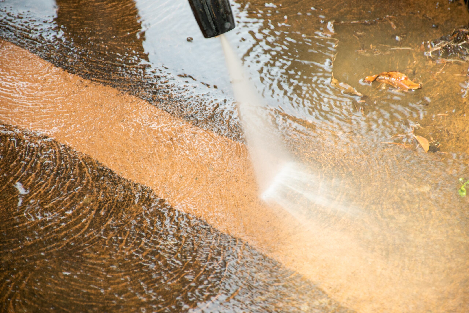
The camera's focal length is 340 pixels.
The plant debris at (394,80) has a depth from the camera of 41.9 cm.
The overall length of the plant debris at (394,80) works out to 7.0 cm.
